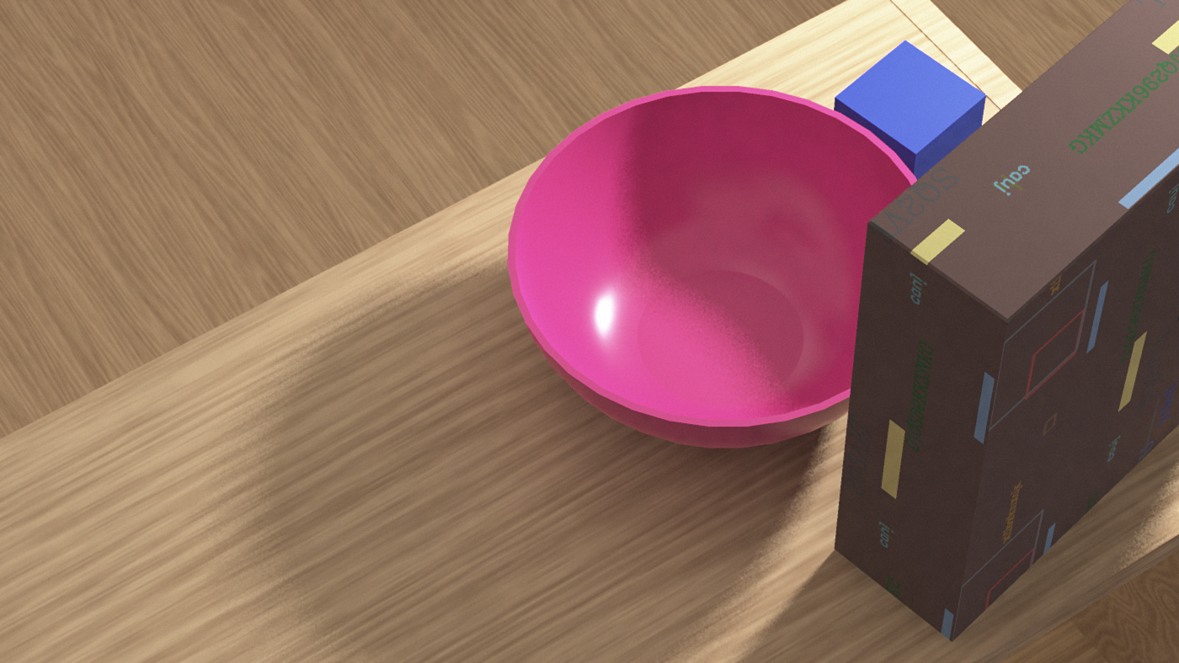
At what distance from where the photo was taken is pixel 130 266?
2796mm

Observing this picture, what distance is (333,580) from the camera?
1041 millimetres

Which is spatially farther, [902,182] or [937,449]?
[902,182]

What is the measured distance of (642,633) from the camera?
1025mm

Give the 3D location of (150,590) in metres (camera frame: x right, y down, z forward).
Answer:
(-0.162, 0.096, 1.040)

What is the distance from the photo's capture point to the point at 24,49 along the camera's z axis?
297.1 cm

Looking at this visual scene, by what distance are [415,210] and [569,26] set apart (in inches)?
11.50

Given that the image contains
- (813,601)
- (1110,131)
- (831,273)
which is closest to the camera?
(1110,131)

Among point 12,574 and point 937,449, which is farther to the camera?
point 12,574

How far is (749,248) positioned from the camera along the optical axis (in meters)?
1.122

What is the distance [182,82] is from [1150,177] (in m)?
2.141

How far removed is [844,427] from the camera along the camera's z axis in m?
1.078

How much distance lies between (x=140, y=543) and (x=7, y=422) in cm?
168.0

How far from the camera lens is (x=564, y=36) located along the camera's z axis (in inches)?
116.91

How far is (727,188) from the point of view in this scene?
1122 millimetres

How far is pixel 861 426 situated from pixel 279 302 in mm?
265

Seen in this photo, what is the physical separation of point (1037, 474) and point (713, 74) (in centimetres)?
28.1

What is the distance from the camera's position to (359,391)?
109.1cm

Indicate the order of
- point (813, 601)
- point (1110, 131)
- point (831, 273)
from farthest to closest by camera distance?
point (831, 273)
point (813, 601)
point (1110, 131)

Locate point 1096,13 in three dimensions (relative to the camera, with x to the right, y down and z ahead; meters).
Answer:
(0.536, -0.336, 2.977)

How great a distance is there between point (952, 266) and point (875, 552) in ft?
0.580

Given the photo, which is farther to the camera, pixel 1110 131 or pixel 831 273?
pixel 831 273

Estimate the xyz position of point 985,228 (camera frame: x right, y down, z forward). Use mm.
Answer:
(125, -32, 885)
